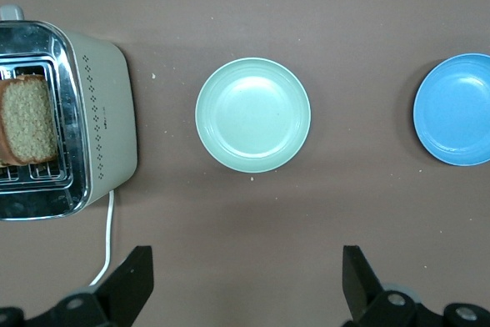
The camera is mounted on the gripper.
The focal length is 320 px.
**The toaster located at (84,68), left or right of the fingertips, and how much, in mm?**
My estimate is 228 mm left.

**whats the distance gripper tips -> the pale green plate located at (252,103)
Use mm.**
I'd put it at 418 mm.

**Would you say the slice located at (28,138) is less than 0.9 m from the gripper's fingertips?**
yes

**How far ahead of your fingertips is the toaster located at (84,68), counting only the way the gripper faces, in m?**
The toaster located at (84,68): 0.26 m.

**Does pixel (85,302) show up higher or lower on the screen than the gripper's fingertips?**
In the shot, pixel (85,302) appears lower than the gripper's fingertips.

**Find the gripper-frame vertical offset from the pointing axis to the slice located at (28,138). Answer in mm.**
The gripper should go 33 mm up.

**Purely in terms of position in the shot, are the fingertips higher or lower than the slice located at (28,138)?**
The fingertips are lower in the shot.

